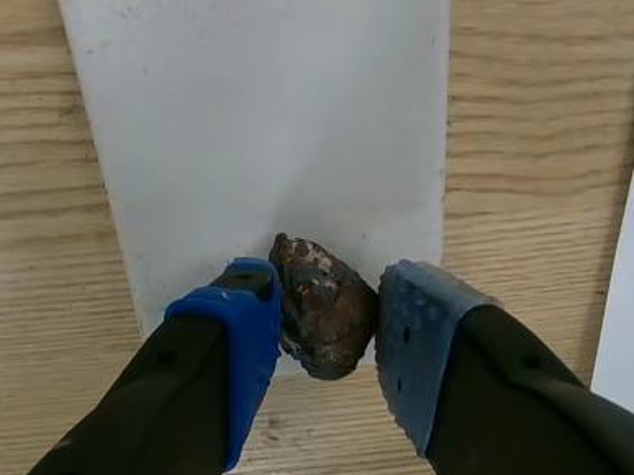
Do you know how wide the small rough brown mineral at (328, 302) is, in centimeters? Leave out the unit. 2.0
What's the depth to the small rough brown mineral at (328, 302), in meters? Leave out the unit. 0.131
